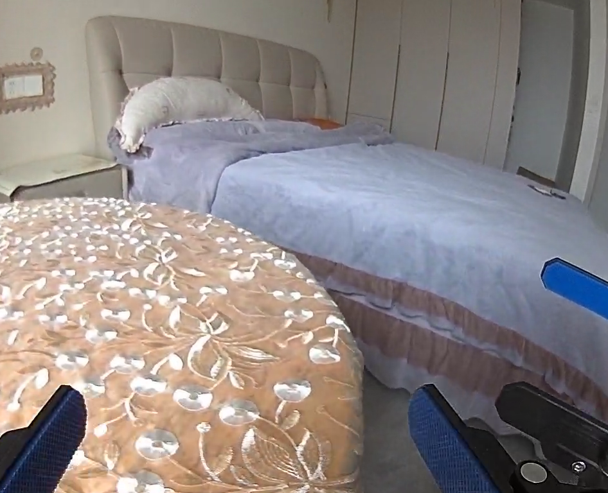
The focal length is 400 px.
> distance from the large bed at (403,237) to the round table at (126,368)?
0.774 m
> What's nearer the camera in this picture, the round table at (126,368) or pixel (531,409)?
Pixel (531,409)
> Who is nearer to the camera, the large bed at (403,237) or the nightstand at (51,178)?
The large bed
> Which is farther out, pixel (267,210) or pixel (422,77)?
Pixel (422,77)
> pixel (134,5) further from lens than pixel (69,439)
Yes
